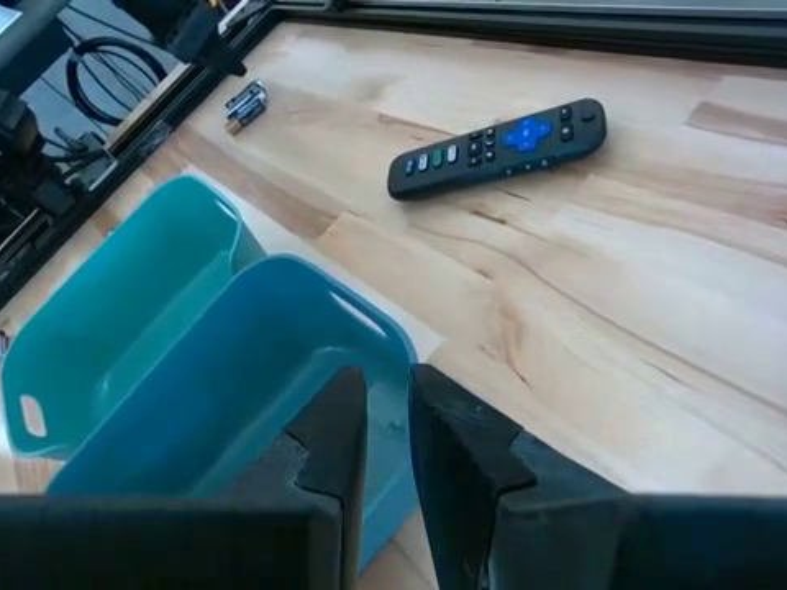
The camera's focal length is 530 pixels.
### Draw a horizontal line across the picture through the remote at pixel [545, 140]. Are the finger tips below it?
yes

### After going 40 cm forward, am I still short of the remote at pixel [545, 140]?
no

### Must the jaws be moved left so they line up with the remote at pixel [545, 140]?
no

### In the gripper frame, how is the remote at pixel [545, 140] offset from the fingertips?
right 11.7 cm, then up 3.4 cm, then forward 23.9 cm

